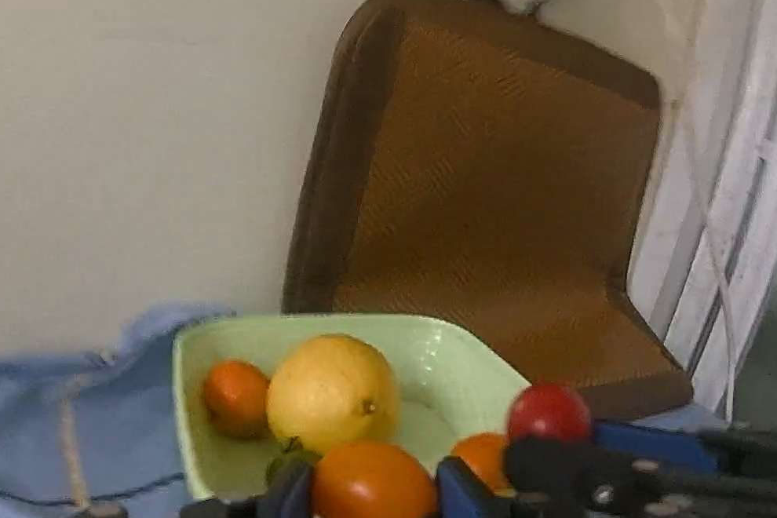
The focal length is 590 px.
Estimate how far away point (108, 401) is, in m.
0.318
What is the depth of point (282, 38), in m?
0.313
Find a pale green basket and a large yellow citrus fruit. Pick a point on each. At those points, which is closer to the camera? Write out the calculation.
Pale green basket: pixel (457, 389), depth ~ 33.6 cm
Large yellow citrus fruit: pixel (331, 392), depth ~ 26.1 cm
Depths: 26.1 < 33.6
Answer: large yellow citrus fruit
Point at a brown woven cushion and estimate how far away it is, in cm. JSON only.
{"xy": [479, 162], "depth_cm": 39.8}
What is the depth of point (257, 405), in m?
0.284
